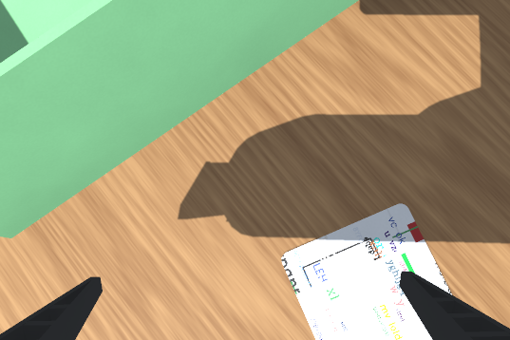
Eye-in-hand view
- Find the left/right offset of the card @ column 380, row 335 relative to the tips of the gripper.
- That's 4.9 cm to the right.
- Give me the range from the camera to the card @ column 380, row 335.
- That's 15.3 cm.
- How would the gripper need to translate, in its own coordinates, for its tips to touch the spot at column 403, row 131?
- Should be 6.2 cm to the right, 3.6 cm up and 5.8 cm forward.
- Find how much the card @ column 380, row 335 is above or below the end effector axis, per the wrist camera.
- Approximately 3.4 cm down.
